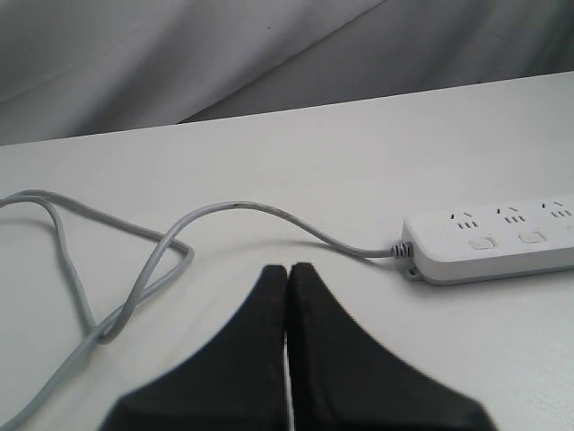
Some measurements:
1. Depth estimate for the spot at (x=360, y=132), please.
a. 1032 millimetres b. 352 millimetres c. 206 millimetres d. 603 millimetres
d
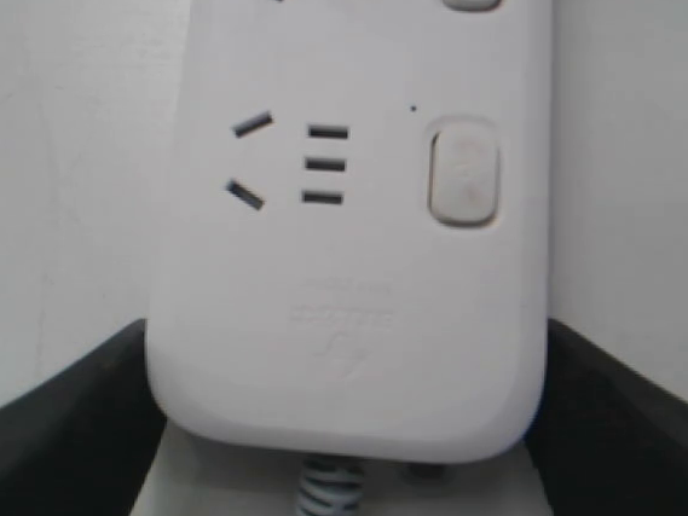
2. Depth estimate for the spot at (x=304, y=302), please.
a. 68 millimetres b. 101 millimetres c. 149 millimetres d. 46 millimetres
b
